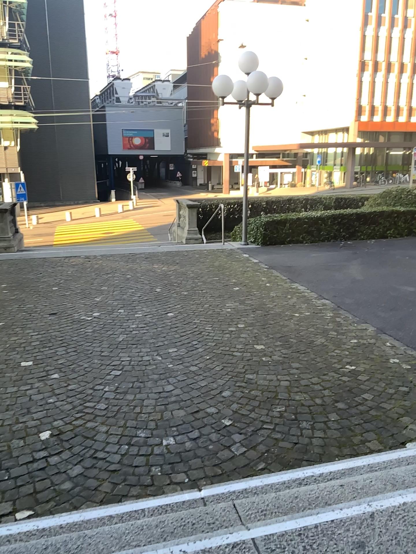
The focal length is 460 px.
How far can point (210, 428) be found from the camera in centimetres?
344

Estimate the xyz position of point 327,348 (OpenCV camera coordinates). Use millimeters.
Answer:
(1272, 822, 4883)

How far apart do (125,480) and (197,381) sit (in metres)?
1.41

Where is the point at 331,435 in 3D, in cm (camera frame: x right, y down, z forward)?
(91, 120, 336)

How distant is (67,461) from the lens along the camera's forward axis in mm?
3025

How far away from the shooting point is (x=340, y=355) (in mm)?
4707

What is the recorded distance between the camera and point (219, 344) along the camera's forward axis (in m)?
4.99

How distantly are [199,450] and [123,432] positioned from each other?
1.94ft

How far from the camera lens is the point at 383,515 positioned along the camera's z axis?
201 centimetres

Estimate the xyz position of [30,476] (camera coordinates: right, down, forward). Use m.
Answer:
(-1.09, 1.27, 2.86)

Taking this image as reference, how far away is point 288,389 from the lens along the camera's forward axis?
402 centimetres

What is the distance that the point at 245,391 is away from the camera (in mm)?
3986

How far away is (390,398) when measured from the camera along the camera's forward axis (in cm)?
383

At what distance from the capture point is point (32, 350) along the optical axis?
4.75 meters

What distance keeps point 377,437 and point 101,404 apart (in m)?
2.12
